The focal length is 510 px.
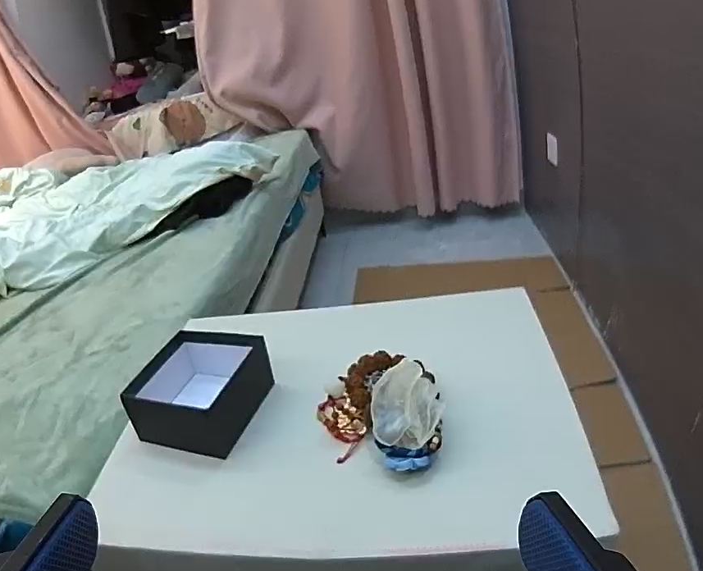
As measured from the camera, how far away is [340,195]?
2.004m

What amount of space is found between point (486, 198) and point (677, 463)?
1360 millimetres

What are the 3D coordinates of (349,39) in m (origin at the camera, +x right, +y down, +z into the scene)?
(0.010, -0.887, 1.672)

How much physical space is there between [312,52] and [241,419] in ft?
5.364

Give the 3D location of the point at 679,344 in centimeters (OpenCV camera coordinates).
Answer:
(60.0, 8.4, 77.8)

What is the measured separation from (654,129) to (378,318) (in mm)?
680

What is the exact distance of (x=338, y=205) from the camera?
2035 millimetres

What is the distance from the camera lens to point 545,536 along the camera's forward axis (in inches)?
3.56

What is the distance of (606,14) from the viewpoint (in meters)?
0.892

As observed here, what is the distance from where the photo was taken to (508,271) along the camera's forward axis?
160.1 cm

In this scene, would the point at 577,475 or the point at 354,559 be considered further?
the point at 577,475

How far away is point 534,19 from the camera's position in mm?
1411

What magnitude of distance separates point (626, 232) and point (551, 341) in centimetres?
35.7

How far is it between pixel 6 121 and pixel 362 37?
1687 mm

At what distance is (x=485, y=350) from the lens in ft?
1.673

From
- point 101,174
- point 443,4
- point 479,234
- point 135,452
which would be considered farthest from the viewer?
point 479,234

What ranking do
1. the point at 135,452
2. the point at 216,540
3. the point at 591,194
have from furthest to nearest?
the point at 591,194 > the point at 135,452 > the point at 216,540

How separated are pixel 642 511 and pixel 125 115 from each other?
7.772ft

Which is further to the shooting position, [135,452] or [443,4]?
[443,4]

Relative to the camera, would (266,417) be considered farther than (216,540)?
Yes

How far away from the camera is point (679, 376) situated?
30.52 inches

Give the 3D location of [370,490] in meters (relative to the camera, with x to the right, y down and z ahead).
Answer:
(0.017, 0.158, 0.371)

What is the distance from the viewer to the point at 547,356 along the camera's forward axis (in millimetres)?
480
